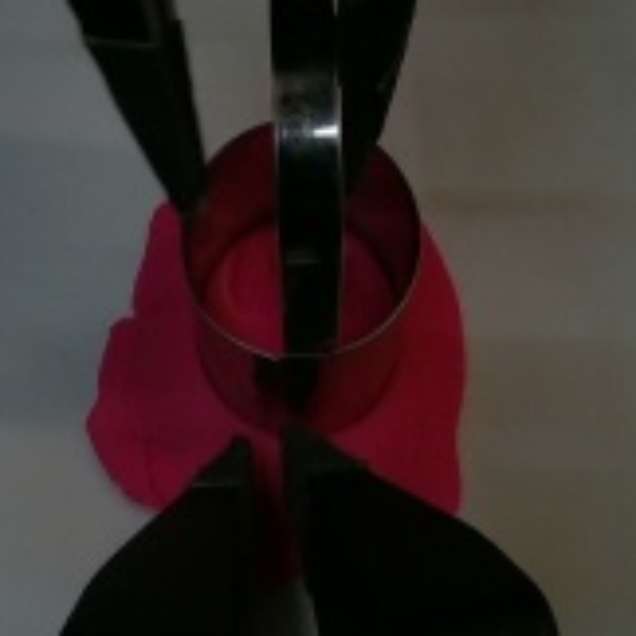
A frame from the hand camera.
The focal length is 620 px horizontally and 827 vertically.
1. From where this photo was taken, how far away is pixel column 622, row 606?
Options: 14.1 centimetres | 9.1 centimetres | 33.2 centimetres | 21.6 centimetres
14.1 centimetres
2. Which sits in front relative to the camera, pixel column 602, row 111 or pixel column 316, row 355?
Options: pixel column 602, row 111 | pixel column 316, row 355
pixel column 316, row 355
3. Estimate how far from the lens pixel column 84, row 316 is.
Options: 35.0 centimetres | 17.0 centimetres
17.0 centimetres
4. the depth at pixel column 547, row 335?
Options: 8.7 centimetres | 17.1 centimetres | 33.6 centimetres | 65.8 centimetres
17.1 centimetres
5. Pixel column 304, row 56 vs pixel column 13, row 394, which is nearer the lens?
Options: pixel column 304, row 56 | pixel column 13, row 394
pixel column 304, row 56
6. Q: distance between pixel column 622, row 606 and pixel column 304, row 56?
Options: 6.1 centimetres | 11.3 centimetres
11.3 centimetres
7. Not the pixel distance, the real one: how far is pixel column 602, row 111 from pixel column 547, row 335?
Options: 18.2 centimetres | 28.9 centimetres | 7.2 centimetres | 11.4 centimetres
7.2 centimetres
